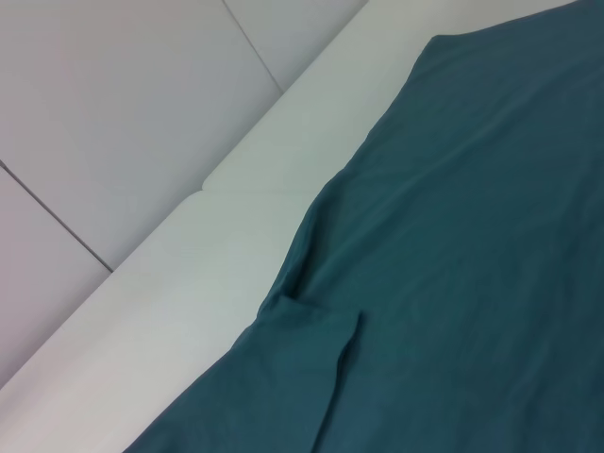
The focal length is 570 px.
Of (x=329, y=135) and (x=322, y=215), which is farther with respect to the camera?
(x=329, y=135)

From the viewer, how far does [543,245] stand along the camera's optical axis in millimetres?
372

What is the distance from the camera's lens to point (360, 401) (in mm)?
359

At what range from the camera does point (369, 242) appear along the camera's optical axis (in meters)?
0.476

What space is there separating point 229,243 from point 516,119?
1.030 feet

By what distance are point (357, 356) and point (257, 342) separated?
9.3 cm

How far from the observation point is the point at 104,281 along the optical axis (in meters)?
0.736

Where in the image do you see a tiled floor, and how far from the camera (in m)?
(114, 94), 0.735 m

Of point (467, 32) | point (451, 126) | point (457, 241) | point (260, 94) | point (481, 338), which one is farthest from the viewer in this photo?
point (260, 94)

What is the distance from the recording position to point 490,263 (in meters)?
0.386

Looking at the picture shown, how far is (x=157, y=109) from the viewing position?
2.538 feet

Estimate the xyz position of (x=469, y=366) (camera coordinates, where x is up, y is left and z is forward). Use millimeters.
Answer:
(-80, -94, 335)

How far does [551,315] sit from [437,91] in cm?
34.3

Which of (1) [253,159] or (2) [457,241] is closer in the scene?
(2) [457,241]

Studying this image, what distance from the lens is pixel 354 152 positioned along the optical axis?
0.616 m

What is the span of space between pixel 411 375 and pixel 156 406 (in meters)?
0.233

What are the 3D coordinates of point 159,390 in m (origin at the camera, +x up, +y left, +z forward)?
(-0.138, 0.127, 0.493)

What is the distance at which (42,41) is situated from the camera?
2.206 feet
